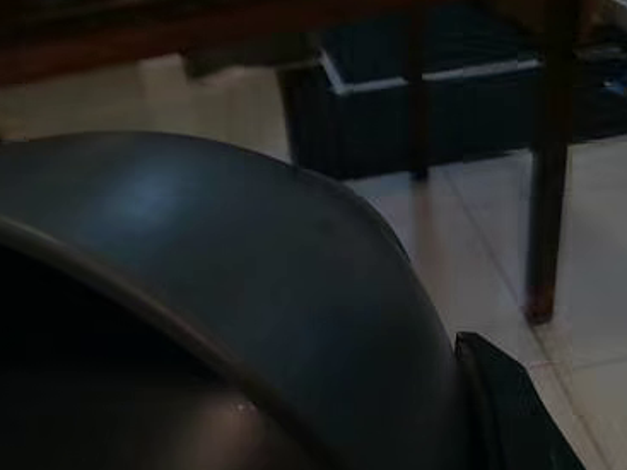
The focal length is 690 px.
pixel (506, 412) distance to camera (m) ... 0.076
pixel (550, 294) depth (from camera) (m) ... 1.178
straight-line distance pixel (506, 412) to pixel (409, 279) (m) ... 0.018
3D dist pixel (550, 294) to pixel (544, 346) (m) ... 0.089
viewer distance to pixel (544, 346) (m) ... 1.160
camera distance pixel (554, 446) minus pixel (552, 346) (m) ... -1.082
